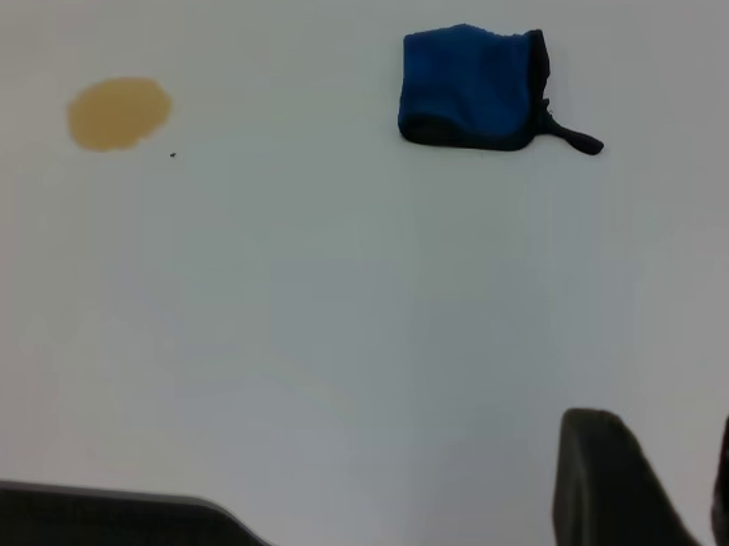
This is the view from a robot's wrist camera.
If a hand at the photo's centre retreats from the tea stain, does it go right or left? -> Right.
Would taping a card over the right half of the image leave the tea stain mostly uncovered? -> Yes.
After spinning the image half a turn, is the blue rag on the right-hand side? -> No.
